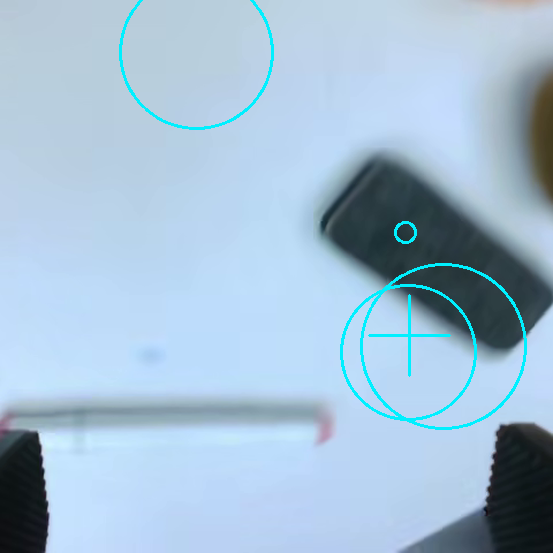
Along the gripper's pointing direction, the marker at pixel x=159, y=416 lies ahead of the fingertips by 15.7 cm.
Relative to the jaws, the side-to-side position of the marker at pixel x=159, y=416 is 4.5 cm left.
